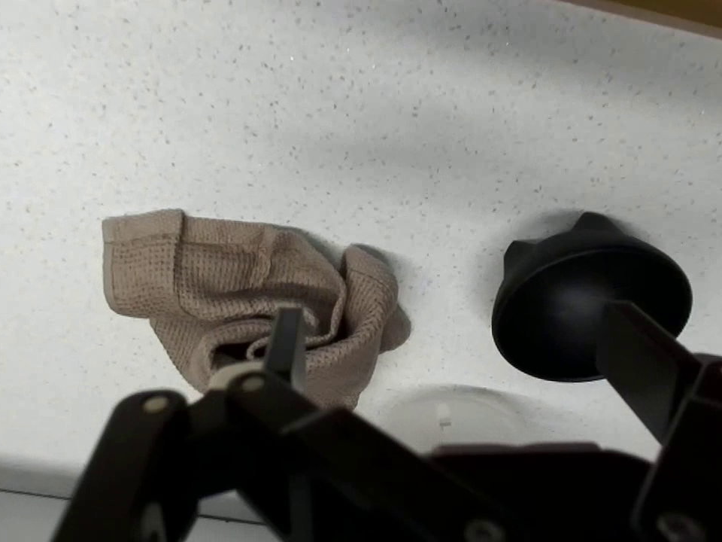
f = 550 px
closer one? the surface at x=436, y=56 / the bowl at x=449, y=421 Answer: The surface at x=436, y=56.
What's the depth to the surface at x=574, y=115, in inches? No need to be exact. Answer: 13 in.
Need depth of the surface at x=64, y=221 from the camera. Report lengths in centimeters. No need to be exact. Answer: 39 cm.
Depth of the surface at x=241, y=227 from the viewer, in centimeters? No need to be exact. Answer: 39 cm.
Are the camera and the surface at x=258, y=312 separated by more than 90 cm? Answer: No.
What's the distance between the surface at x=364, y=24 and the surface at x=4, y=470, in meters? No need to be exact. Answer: 0.62 m.
